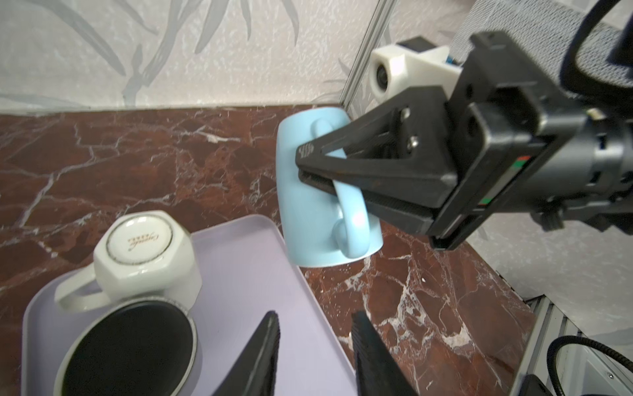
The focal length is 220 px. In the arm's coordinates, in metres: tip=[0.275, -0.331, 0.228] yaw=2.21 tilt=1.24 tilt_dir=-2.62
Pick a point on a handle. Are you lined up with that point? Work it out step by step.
Handle: at (73, 303)
Going straight down, the gripper lands at: (249, 384)
Offset right in the picture ≈ -0.188 m
Offset up in the picture ≈ 0.057 m
Picture right, in the arm's axes = (cos(yaw), sin(yaw)) = (cos(2.21), sin(2.21)) = (-0.597, 0.803)
Picture up, in the arm's axes = (-sin(yaw), cos(yaw)) = (-0.803, -0.597)
Move = offset right × picture right + offset up × picture up = -0.188 × (-0.597, 0.803) + 0.057 × (-0.803, -0.597) = (0.066, -0.185) m
Target = tip + move = (0.275, -0.331) + (0.066, -0.185) = (0.341, -0.516) m
Distance to move = √(0.066² + (-0.185)²) = 0.196 m
Lined up (within 0.02 m)? 0.196 ≥ 0.02, so no
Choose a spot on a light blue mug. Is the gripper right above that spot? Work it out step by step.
Light blue mug: at (332, 234)
Going straight down, the gripper lands at: (249, 384)
Offset right in the picture ≈ 0.018 m
Offset up in the picture ≈ 0.055 m
Picture right, in the arm's axes = (cos(yaw), sin(yaw)) = (cos(2.21), sin(2.21)) = (-0.597, 0.803)
Picture up, in the arm's axes = (-sin(yaw), cos(yaw)) = (-0.803, -0.597)
Move = offset right × picture right + offset up × picture up = 0.018 × (-0.597, 0.803) + 0.055 × (-0.803, -0.597) = (-0.055, -0.018) m
Target = tip + move = (0.275, -0.331) + (-0.055, -0.018) = (0.220, -0.349) m
Distance to move = √((-0.055)² + (-0.018)²) = 0.058 m
Lined up (within 0.02 m)? 0.058 ≥ 0.02, so no
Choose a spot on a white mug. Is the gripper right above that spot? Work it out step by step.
White mug: at (143, 259)
Going straight down, the gripper lands at: (249, 384)
Offset right in the picture ≈ -0.112 m
Offset up in the picture ≈ 0.064 m
Picture right, in the arm's axes = (cos(yaw), sin(yaw)) = (cos(2.21), sin(2.21)) = (-0.597, 0.803)
Picture up, in the arm's axes = (-sin(yaw), cos(yaw)) = (-0.803, -0.597)
Move = offset right × picture right + offset up × picture up = -0.112 × (-0.597, 0.803) + 0.064 × (-0.803, -0.597) = (0.015, -0.128) m
Target = tip + move = (0.275, -0.331) + (0.015, -0.128) = (0.290, -0.459) m
Distance to move = √(0.015² + (-0.128)²) = 0.129 m
Lined up (within 0.02 m)? 0.129 ≥ 0.02, so no
